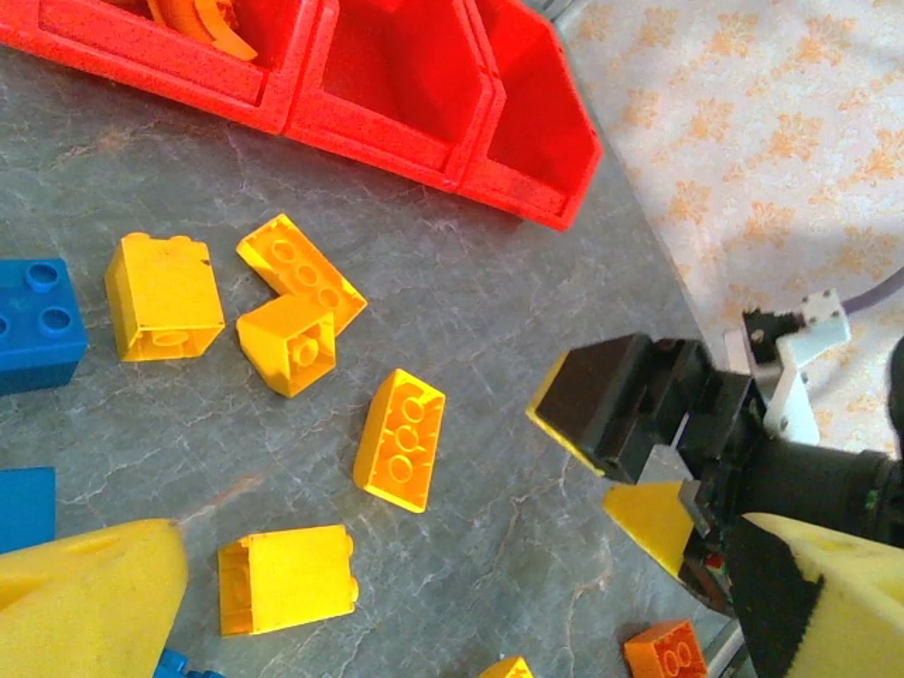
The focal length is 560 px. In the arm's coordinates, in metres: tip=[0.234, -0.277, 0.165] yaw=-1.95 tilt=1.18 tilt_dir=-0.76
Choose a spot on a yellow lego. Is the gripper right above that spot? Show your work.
Yellow lego: at (284, 579)
Going straight down, the gripper lands at: (166, 624)
Gap right in the image ≈ 0.028 m
Gap up in the image ≈ 0.013 m
Image right, in the arm's axes = (cos(yaw), sin(yaw)) = (cos(-1.95), sin(-1.95)) = (-0.370, -0.929)
Image up, in the arm's axes = (-sin(yaw), cos(yaw)) = (0.929, -0.370)
Move = gap right × image right + gap up × image up = 0.028 × (-0.370, -0.929) + 0.013 × (0.929, -0.370) = (0.002, -0.031) m
Goal = tip + move = (0.234, -0.277) + (0.002, -0.031) = (0.236, -0.308) m
Distance to move = √(0.002² + (-0.031)²) = 0.031 m
Lined up (within 0.02 m)? 0.031 ≥ 0.02, so no
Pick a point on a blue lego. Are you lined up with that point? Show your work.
Blue lego: at (43, 331)
Going straight down, the gripper lands at: (166, 624)
Gap right in the image ≈ -0.067 m
Gap up in the image ≈ 0.072 m
Image right, in the arm's axes = (cos(yaw), sin(yaw)) = (cos(-1.95), sin(-1.95)) = (-0.370, -0.929)
Image up, in the arm's axes = (-sin(yaw), cos(yaw)) = (0.929, -0.370)
Move = gap right × image right + gap up × image up = -0.067 × (-0.370, -0.929) + 0.072 × (0.929, -0.370) = (0.092, 0.036) m
Goal = tip + move = (0.234, -0.277) + (0.092, 0.036) = (0.326, -0.241) m
Distance to move = √(0.092² + 0.036²) = 0.099 m
Lined up (within 0.02 m)? 0.099 ≥ 0.02, so no
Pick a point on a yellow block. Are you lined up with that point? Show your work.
Yellow block: at (397, 452)
Going straight down, the gripper lands at: (166, 624)
Gap right in the image ≈ 0.079 m
Gap up in the image ≈ 0.077 m
Image right, in the arm's axes = (cos(yaw), sin(yaw)) = (cos(-1.95), sin(-1.95)) = (-0.370, -0.929)
Image up, in the arm's axes = (-sin(yaw), cos(yaw)) = (0.929, -0.370)
Move = gap right × image right + gap up × image up = 0.079 × (-0.370, -0.929) + 0.077 × (0.929, -0.370) = (0.042, -0.102) m
Goal = tip + move = (0.234, -0.277) + (0.042, -0.102) = (0.276, -0.379) m
Distance to move = √(0.042² + (-0.102)²) = 0.110 m
Lined up (within 0.02 m)? 0.110 ≥ 0.02, so no
